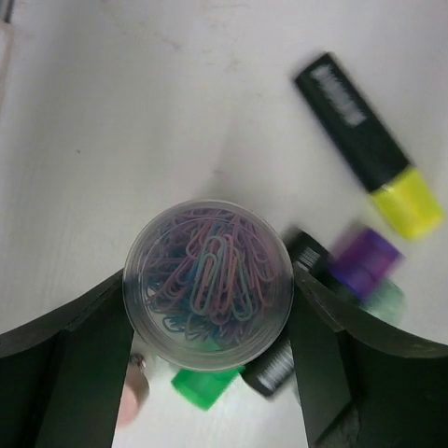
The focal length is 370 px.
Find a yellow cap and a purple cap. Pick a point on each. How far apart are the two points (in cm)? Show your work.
Yellow cap: pixel (406, 203), depth ≈ 18.5 cm
Purple cap: pixel (367, 260), depth ≈ 18.7 cm
Gap across the image ≈ 3.5 cm
Depth gap = 18.7 − 18.5 = 0.2 cm
Total distance = √(gap across the image² + depth gap²) = √(3.5² + 0.2²) = 3.5 cm
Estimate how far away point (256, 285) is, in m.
0.125
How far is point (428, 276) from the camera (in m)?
0.206
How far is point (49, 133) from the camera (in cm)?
18.2
